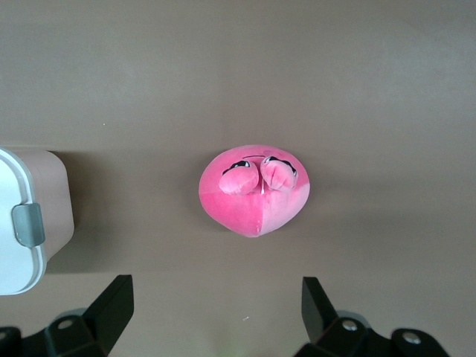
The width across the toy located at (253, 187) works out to 0.165 m.
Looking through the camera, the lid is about 0.413 m away.
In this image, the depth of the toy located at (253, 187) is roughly 0.402 m.
